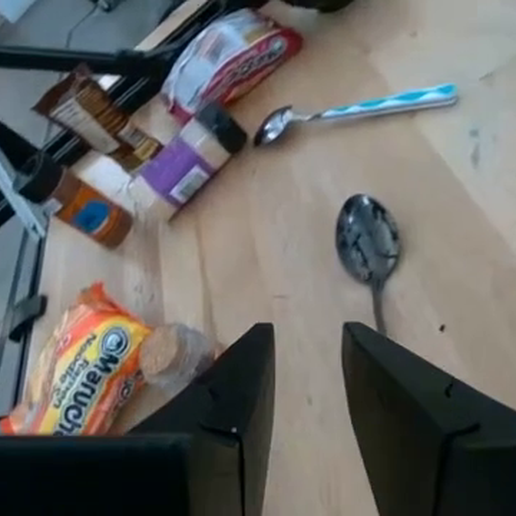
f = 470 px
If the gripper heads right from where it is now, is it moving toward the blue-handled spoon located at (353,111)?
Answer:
yes
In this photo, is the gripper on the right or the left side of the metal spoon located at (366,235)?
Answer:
left
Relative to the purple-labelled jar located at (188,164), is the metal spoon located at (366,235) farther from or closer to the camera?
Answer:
closer
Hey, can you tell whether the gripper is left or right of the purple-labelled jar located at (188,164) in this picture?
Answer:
right
